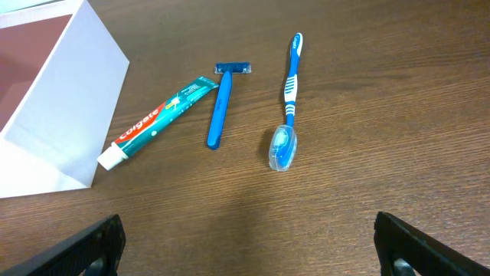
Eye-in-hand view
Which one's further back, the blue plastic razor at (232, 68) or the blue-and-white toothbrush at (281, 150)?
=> blue plastic razor
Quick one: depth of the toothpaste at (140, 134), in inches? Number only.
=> 9.7
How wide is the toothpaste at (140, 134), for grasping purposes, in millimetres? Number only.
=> 22
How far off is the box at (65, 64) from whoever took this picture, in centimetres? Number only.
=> 23.1
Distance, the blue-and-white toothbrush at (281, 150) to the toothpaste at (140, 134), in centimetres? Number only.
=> 14.1
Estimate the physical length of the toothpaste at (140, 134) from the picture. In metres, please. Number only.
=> 0.142
